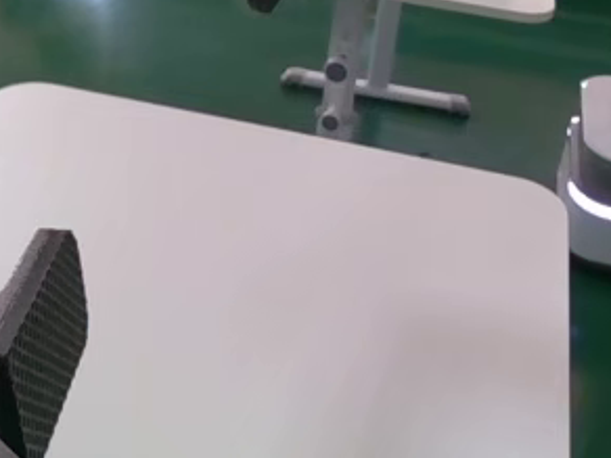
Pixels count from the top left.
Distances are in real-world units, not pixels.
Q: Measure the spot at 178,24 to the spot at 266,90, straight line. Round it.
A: approx. 0.5 m
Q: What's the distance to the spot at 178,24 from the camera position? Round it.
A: approx. 3.0 m
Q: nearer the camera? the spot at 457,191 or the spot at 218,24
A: the spot at 457,191
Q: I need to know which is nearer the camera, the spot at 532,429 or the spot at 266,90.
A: the spot at 532,429
